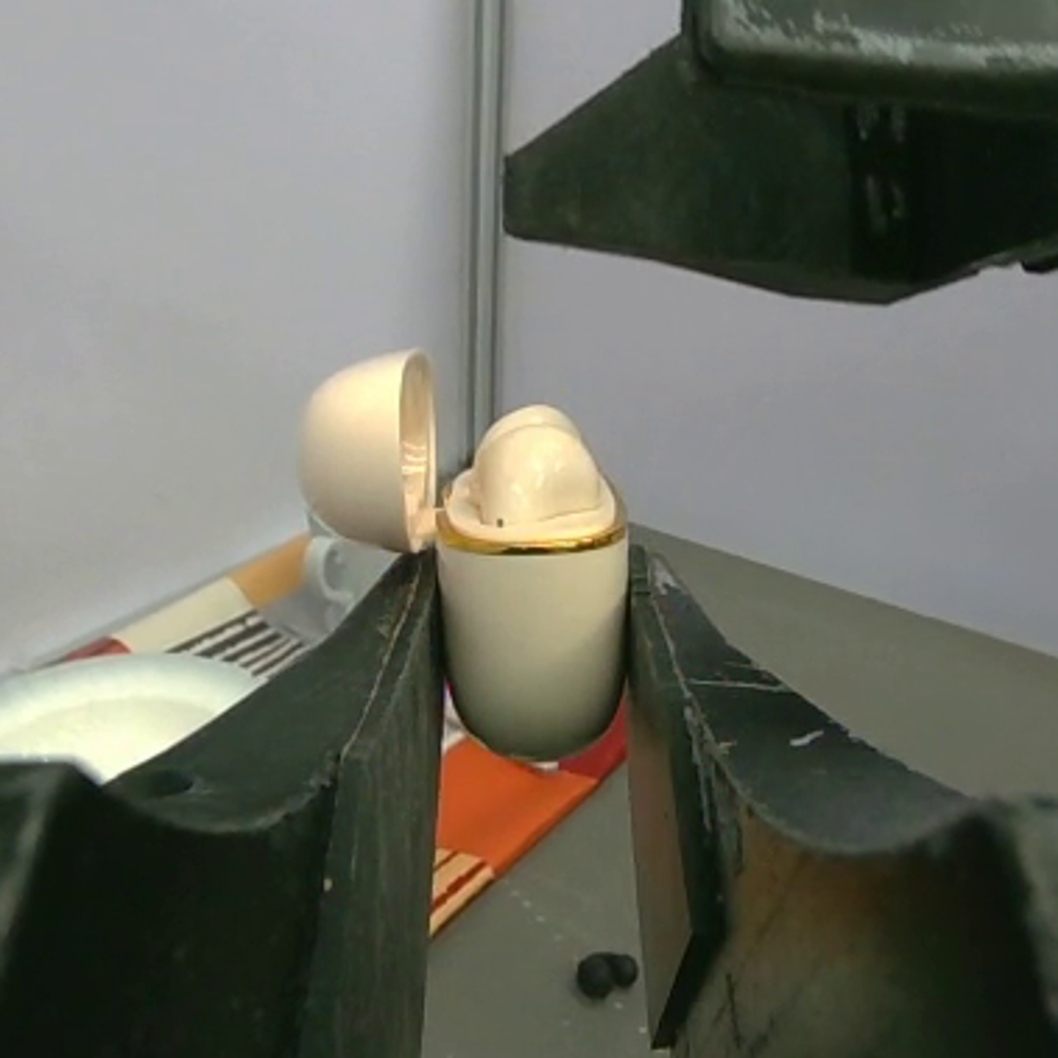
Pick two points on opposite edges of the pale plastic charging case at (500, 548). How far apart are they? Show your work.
Physical span ≈ 5.0 cm
Edge pixels: (367, 361), (616, 712)
Span in the image = √((616 - 367)² + (712 - 361)²) = 430 px
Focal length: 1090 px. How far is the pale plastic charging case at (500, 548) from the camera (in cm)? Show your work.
Distance from the camera = focal length × physical span / span in the image = 1090 × 5.0 / 430 = 12.7 cm
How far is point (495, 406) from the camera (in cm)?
106.6
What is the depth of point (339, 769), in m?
0.078
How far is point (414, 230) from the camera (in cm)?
95.2
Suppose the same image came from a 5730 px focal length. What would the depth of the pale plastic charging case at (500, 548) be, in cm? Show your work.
Distance from the camera = focal length × physical span / span in the image = 5730 × 5.0 / 430 = 66.6 cm
